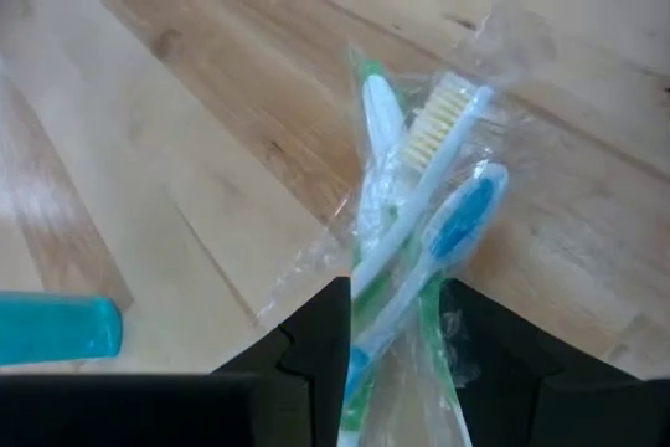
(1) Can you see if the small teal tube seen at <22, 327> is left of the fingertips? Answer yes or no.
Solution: yes
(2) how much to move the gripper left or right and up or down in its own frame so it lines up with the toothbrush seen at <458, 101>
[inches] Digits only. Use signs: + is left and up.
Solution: -0.8, 1.9
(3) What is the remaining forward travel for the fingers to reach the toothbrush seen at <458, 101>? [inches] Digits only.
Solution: 1.4
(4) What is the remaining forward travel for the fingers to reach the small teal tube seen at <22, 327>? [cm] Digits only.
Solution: 3.1
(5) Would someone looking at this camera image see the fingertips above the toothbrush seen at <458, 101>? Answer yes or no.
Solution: no
